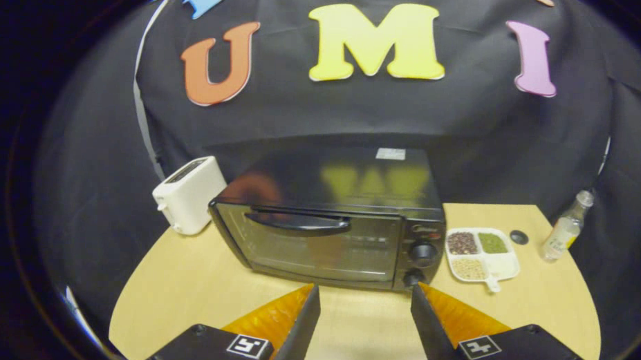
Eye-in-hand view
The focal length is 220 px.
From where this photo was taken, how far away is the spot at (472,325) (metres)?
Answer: Around 0.065 m
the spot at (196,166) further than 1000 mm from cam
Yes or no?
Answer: No
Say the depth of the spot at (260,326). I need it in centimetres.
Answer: Around 8.6 cm
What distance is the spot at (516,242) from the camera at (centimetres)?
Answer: Around 32.7 cm
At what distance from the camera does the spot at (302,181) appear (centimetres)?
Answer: Around 32.5 cm
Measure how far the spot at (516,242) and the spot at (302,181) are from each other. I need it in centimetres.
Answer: Around 47.3 cm
